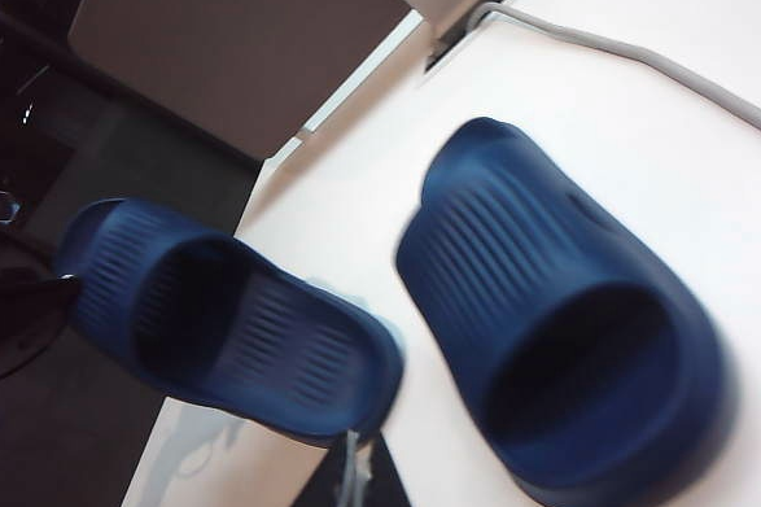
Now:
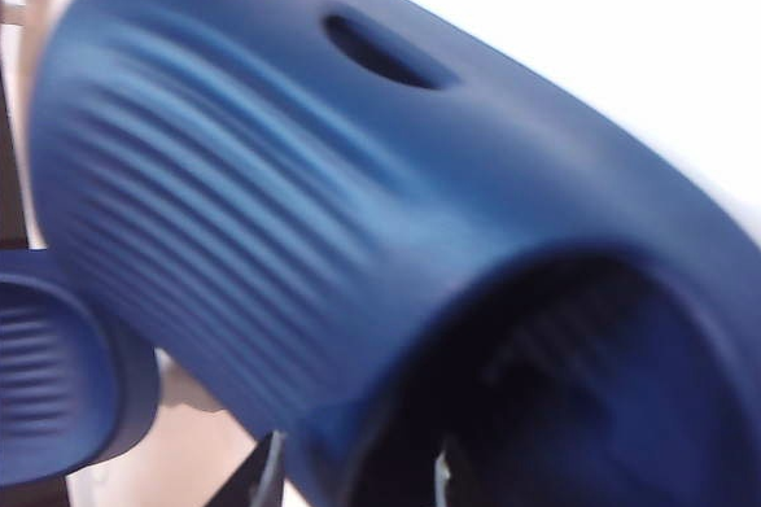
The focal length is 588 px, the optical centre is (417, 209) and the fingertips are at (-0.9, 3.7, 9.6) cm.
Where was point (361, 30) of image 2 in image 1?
[582, 203]
